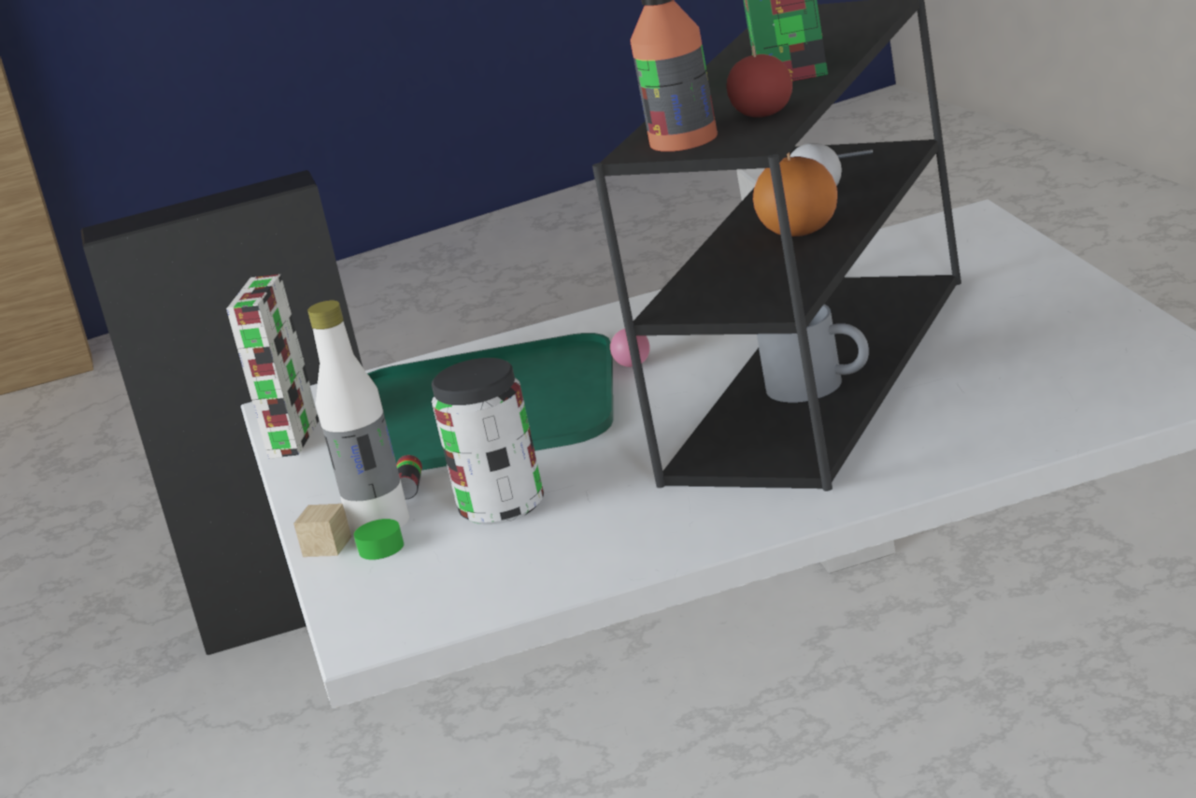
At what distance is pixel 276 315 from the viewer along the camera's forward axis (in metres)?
2.31

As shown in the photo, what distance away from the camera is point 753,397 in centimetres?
221.5

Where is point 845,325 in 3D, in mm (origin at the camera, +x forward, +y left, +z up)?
(2166, -245, 73)

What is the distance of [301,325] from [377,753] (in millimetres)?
742

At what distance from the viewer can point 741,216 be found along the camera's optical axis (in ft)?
7.36

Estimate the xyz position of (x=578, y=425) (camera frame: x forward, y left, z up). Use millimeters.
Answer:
(2254, 20, -27)

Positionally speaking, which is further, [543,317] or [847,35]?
[543,317]

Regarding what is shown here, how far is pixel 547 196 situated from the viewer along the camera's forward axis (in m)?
5.89

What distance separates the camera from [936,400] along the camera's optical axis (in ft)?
7.07

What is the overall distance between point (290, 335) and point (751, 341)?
1.637ft

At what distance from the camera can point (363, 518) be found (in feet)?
6.91

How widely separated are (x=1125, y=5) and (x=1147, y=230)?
1.870 feet

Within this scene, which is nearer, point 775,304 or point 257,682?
point 775,304

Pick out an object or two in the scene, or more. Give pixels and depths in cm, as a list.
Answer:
- cube (322, 530): 208.2 cm
- cap (378, 539): 205.8 cm

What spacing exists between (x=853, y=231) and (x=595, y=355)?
391 millimetres

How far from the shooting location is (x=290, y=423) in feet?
7.59

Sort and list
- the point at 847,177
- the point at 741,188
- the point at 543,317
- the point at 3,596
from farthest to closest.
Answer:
the point at 543,317, the point at 3,596, the point at 741,188, the point at 847,177

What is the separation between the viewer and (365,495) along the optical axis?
2.09 metres
